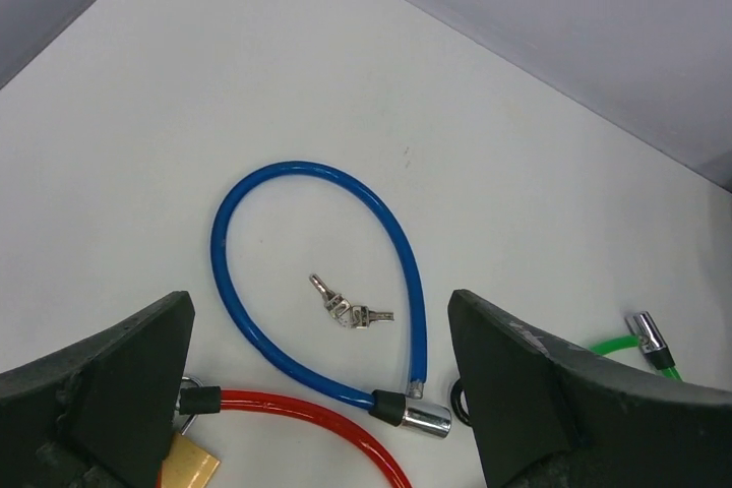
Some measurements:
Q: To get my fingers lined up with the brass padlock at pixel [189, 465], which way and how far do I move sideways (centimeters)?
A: 8.3 cm to the left
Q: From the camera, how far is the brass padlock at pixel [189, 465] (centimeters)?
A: ~27.1 cm
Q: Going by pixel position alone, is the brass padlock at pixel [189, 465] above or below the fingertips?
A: below
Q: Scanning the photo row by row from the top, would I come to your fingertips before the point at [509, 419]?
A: yes
